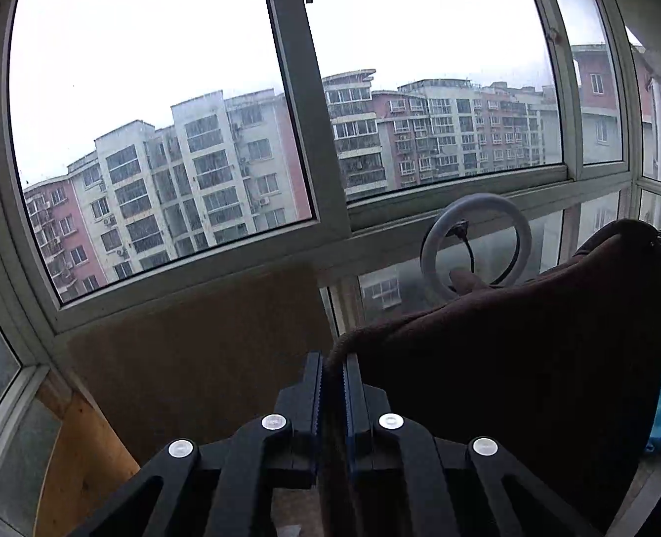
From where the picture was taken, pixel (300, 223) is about 52 cm away.
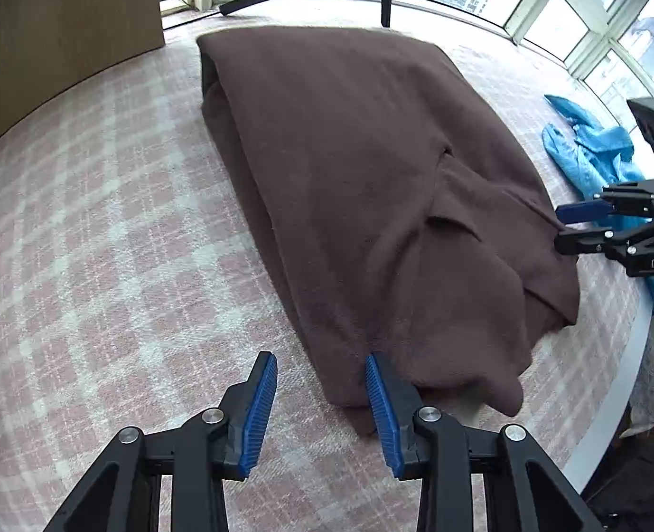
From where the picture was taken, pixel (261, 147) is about 14 cm away.
